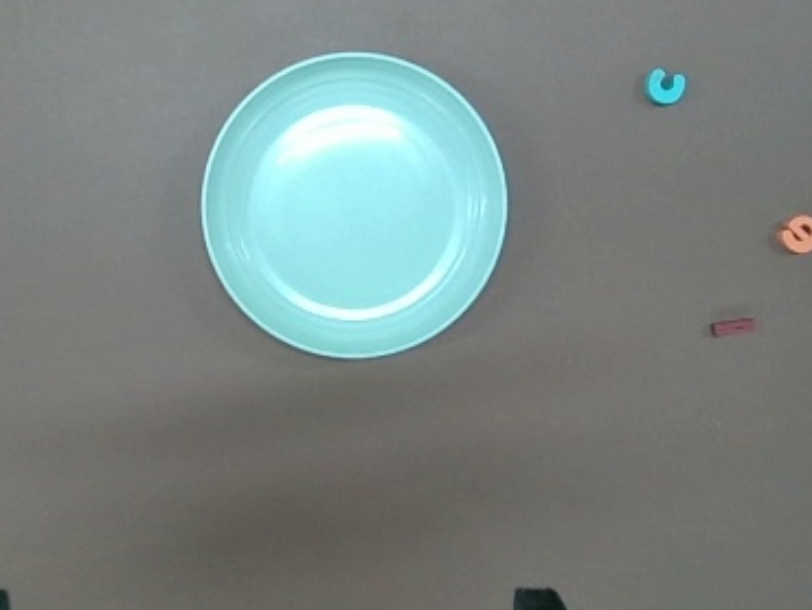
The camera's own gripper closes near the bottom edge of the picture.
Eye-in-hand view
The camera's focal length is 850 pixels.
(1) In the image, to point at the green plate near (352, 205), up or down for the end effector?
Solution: up
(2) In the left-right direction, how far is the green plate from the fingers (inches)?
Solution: right: 1.3 inches
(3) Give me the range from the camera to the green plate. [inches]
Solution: 22.3 inches
